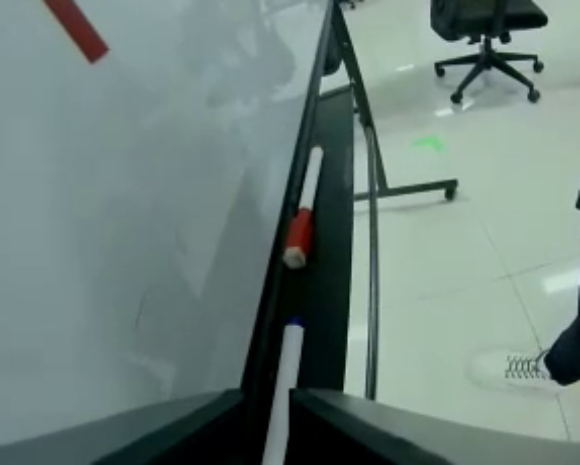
[request] How far apart are point [312, 352] and point [417, 17] in real space, point to point (centimetres)? Digits only.
[reply] 347.0
[request] Tell me the distance between point [453, 342] and point [199, 336]. In centimetres, please. Digits only.
[reply] 96.2
[request] Which lies at a shorter distance from the camera: point [199, 336] or point [231, 267]?
[reply] point [199, 336]
[request] Ranking point [136, 265] and point [417, 17] by distance from the camera, which comes out farther?
[reply] point [417, 17]
[request] What depth would a depth sensor at the camera report for point [312, 352] (centimetres)? Digits only.
[reply] 14.4
[request] Please determine how far apart point [463, 174] and point [231, 267] are. In centimetres, please. Digits only.
[reply] 137.8
[request] How far back from the lens is point [463, 174] (centimetres)? Digits only.
[reply] 123.8
